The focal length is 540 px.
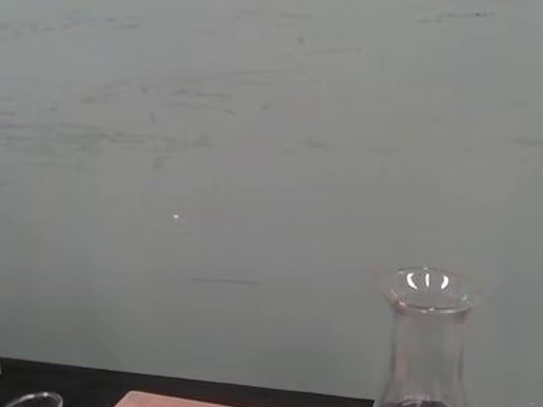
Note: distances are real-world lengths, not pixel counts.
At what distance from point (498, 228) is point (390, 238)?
12.1 cm

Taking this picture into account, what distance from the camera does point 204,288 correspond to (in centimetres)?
72.0

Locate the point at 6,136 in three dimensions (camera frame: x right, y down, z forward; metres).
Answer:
(-0.362, -0.091, 0.743)

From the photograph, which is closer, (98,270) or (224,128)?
(224,128)

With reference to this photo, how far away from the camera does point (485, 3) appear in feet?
1.770

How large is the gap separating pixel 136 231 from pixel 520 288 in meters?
0.488

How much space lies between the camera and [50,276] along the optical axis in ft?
2.586

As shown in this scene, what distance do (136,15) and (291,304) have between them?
1.307 feet

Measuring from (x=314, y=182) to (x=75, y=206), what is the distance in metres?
0.339

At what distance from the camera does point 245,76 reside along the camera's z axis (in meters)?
0.628

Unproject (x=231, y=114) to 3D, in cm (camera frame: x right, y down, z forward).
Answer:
(-4.7, -10.4, 64.4)

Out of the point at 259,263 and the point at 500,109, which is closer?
the point at 500,109

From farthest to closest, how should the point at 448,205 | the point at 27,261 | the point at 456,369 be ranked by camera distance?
1. the point at 27,261
2. the point at 448,205
3. the point at 456,369

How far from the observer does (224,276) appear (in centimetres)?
70.6

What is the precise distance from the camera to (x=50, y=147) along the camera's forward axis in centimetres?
72.7

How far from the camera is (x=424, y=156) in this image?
59.3 centimetres

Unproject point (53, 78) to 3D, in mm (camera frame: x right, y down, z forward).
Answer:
(-277, -159, 699)

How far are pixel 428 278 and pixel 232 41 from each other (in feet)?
1.479

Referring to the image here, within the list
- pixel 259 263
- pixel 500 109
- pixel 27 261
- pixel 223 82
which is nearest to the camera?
pixel 500 109

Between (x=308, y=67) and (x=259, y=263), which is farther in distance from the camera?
(x=259, y=263)

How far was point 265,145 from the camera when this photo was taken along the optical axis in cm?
64.2

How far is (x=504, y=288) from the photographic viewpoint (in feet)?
1.983

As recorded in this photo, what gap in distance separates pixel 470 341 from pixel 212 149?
0.392 metres
